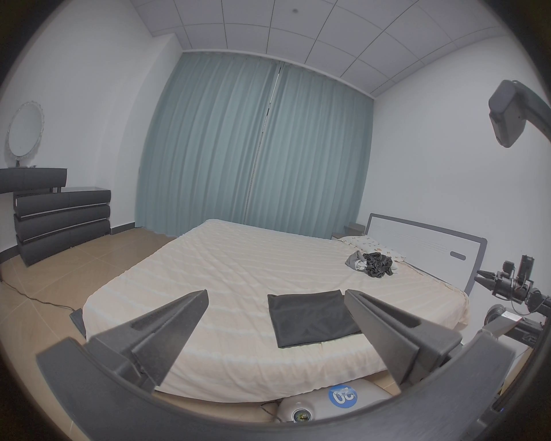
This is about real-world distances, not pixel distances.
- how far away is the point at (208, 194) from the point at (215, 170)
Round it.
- 1 foot.
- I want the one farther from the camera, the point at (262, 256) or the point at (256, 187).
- The point at (256, 187).
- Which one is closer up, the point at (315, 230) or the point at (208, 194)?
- The point at (208, 194).
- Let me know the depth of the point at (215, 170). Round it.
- 6 feet.
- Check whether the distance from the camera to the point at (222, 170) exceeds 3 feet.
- Yes.
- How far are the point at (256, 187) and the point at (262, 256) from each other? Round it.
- 4 feet.
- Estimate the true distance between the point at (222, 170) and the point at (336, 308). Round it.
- 6 feet.
